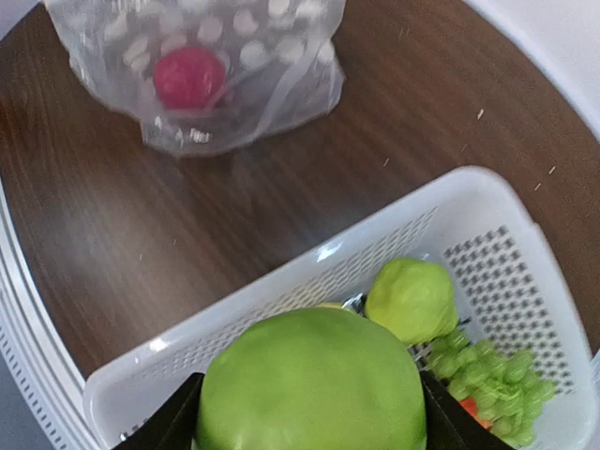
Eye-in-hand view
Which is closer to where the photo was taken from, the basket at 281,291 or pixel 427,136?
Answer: basket at 281,291
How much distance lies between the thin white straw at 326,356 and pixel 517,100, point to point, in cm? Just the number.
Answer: Thin white straw not found
